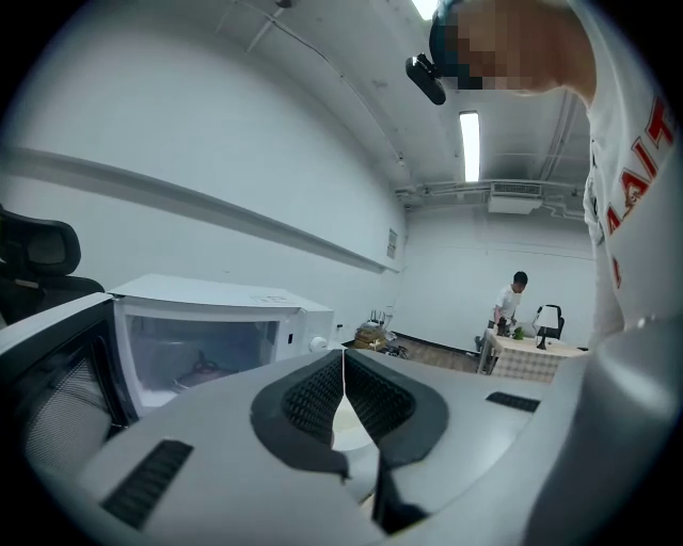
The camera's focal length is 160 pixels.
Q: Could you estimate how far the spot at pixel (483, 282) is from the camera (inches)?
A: 99.9 in
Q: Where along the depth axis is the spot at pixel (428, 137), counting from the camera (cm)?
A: 177.6 cm
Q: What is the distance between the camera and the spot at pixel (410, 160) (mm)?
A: 2334 mm
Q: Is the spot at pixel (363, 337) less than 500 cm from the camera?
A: Yes
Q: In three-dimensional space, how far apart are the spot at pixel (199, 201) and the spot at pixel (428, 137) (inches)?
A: 113.5 in
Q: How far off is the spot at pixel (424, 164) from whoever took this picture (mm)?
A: 2349 mm
